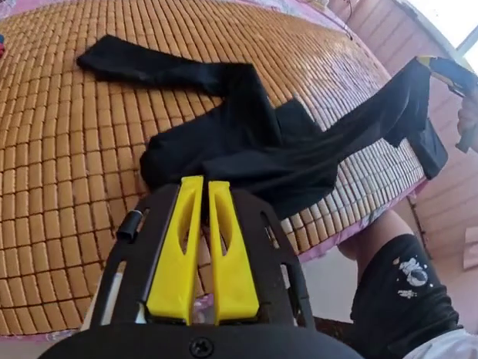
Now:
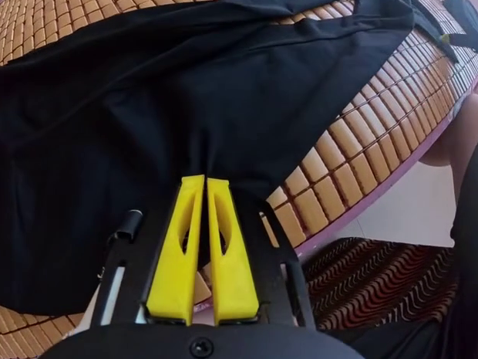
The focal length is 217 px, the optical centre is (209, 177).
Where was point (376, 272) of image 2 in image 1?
hidden
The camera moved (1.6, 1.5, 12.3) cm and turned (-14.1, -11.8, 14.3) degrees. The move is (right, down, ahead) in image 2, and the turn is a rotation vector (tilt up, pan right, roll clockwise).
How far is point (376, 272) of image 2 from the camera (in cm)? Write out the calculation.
Match in image 1: hidden, so can't triangulate
Depth by eye ≈ 37.8 cm
